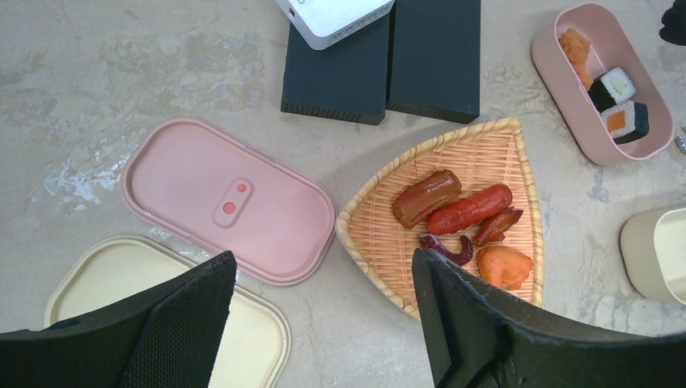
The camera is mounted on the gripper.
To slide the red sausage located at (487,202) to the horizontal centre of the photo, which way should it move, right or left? left
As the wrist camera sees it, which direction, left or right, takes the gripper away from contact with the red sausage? left
